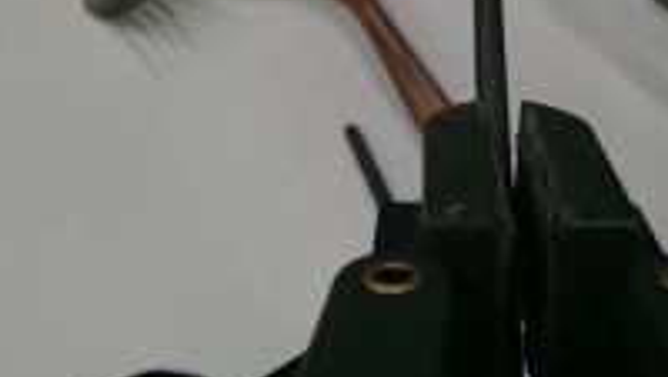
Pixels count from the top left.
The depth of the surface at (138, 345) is 210 mm.
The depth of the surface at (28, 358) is 216 mm.
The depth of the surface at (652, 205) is 195 mm.
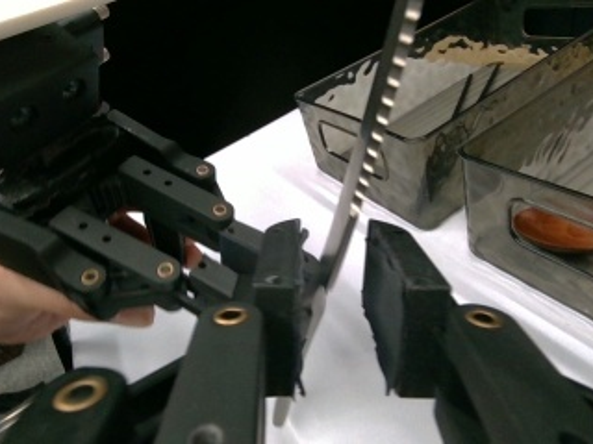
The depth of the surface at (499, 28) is 436 mm.
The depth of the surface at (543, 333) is 207 mm.
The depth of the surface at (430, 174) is 262 mm.
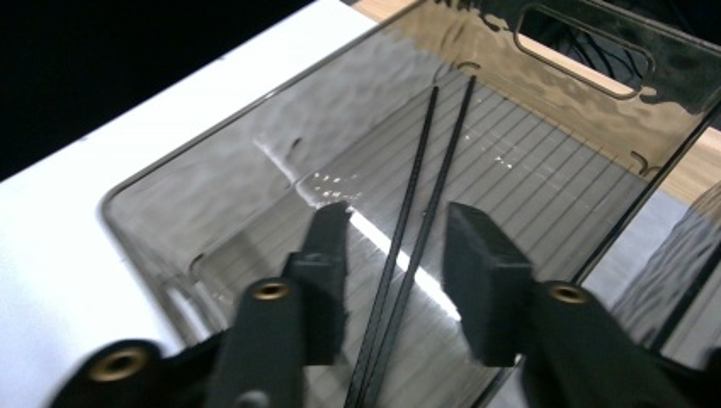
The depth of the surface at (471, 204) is 229 mm.
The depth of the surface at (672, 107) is 205 mm.
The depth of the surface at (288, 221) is 233 mm.
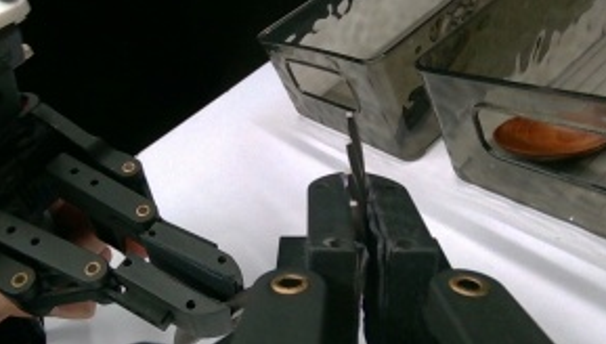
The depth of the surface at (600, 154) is 225 mm.
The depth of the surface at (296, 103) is 392 mm.
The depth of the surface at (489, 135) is 212 mm.
